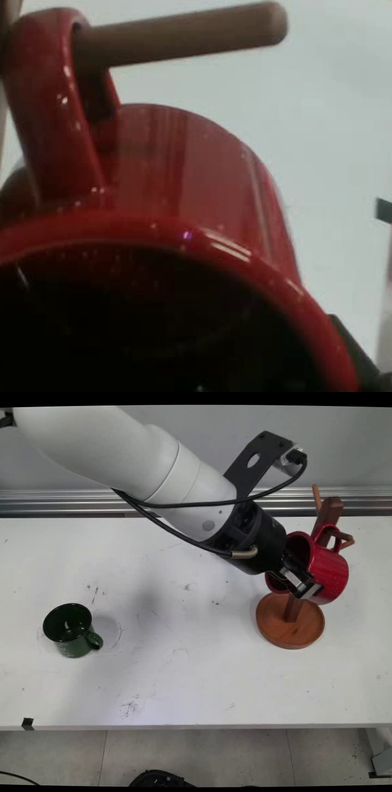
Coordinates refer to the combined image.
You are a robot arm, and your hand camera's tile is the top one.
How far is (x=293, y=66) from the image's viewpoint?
587mm

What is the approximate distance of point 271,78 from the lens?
0.577 metres

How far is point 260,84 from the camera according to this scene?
57.2 cm

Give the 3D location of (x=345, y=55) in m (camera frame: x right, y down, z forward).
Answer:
(0.110, -0.103, 0.605)

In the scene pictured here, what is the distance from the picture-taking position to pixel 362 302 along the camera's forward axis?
50.2 cm

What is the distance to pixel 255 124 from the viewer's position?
1.813 feet

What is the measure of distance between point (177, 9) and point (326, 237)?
0.656 feet

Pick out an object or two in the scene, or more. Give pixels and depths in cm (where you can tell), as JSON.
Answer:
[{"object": "red mug", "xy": [189, 193]}, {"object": "wooden peg", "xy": [176, 30], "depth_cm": 16.3}]

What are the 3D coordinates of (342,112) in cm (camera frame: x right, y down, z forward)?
(10.3, -5.9, 57.6)

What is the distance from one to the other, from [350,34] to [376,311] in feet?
0.739

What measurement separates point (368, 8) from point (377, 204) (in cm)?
17.7

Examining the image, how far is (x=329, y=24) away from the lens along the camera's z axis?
618 millimetres

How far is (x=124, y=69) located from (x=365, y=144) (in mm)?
173

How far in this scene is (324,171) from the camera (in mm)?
546

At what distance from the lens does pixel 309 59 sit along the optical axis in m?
0.595
